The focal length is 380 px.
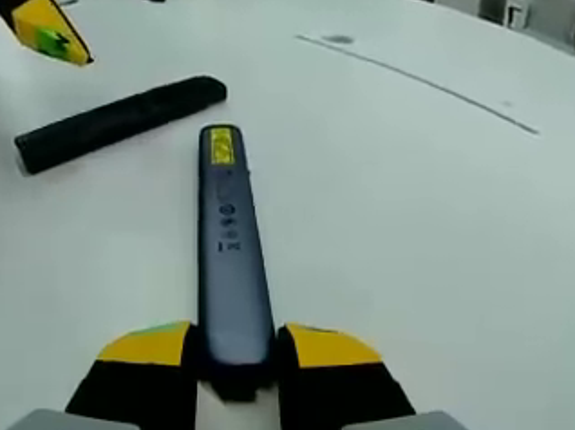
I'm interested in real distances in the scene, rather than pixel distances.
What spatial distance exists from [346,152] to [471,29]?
22.69 inches

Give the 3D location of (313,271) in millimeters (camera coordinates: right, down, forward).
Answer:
(11, 24, 157)

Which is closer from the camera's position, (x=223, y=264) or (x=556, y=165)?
(x=223, y=264)

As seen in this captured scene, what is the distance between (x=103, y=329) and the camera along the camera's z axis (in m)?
0.123

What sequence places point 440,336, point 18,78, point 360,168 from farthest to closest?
point 18,78 → point 360,168 → point 440,336

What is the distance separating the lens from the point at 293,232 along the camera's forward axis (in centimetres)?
17.4

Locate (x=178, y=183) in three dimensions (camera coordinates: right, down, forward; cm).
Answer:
(-5.6, -1.6, 19.1)

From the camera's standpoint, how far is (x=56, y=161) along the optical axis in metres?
0.187

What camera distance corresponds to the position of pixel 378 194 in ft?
0.658

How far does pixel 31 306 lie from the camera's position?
12.2 centimetres

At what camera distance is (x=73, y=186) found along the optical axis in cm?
17.8

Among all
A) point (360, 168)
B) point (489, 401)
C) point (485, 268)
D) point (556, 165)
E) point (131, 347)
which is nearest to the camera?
point (131, 347)

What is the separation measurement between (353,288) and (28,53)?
0.436 m

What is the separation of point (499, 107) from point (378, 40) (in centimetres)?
19.2

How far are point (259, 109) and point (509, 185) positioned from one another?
0.180m

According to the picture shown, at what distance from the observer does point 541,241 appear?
0.593 feet

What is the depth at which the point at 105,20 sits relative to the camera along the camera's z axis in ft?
1.504

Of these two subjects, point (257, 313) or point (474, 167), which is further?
point (474, 167)

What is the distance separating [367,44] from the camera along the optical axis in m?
0.420

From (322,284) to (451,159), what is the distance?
13.9 cm

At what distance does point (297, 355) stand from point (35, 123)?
24.3cm

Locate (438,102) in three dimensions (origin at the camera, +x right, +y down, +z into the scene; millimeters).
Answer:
(135, -94, 307)
